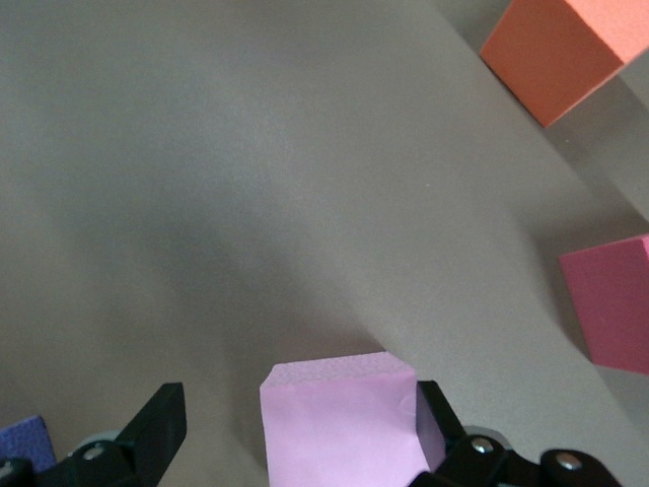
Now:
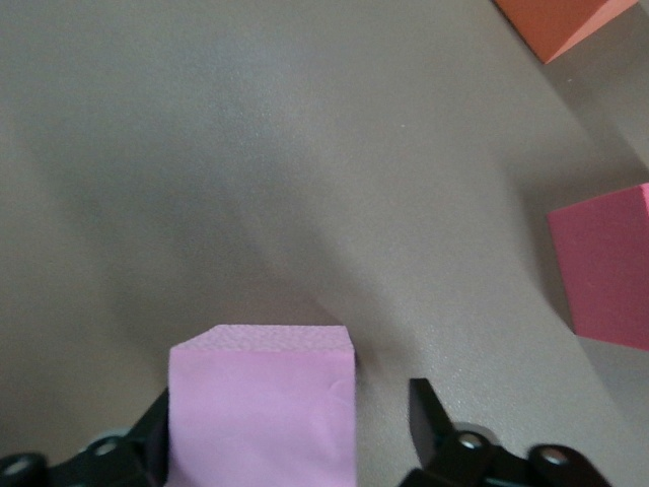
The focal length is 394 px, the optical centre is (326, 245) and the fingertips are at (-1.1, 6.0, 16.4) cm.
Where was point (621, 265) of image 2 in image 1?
[627, 302]
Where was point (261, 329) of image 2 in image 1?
[316, 363]
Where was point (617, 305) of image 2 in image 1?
[628, 338]
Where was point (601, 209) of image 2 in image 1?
[607, 255]
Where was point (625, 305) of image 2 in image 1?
[635, 338]
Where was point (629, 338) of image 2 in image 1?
[642, 366]
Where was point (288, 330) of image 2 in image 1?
[341, 361]
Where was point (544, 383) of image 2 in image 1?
[568, 409]
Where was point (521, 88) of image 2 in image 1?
[526, 149]
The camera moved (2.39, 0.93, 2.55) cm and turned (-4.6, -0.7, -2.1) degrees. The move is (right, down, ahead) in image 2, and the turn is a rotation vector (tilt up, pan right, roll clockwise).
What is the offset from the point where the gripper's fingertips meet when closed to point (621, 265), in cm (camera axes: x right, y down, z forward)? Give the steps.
Same point in image 1: (627, 302)
Lens distortion: small, but the parallax is too slight for a reliable depth
Estimated depth ~ 14.5 cm
Right of the camera ~ 11.0 cm
Down from the camera ~ 0.8 cm
Offset = (right, down, depth) - fingertips = (11.0, 0.8, 14.5) - (-1.1, 6.0, 16.4) = (12.1, -5.2, -1.9) cm
If I closed now, would that point be between the fingertips? no
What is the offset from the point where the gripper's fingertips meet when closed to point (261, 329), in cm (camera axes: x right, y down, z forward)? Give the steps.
Same point in image 1: (316, 363)
Lens distortion: small
Corrected for the turn = (316, 363) rotated by (4.6, 0.7, 2.1) degrees = (317, 329)
Parallax in x = 317 - 261 = 56 px
Pixels from centre = 317 - 326 = -9 px
Depth = (focal length * move right - pixels from centre * move ahead) / parallax = (394 * 2.39 - (-9) * 2.55) / 56 = (941.66 - (-22.95)) / 56 = 964.61 / 56 = 17.2 cm
Right of the camera = (x - centre x) * depth / focal length = (261 - 326) * 17.2 / 394 = -2.8 cm
Down from the camera = (y - centre y) * depth / focal length = (329 - 245) * 17.2 / 394 = 3.7 cm
Offset = (right, down, depth) - fingertips = (-2.8, 3.7, 17.2) - (-1.1, 6.0, 16.4) = (-1.7, -2.3, 0.8) cm
If I closed now, would that point be between the fingertips? no
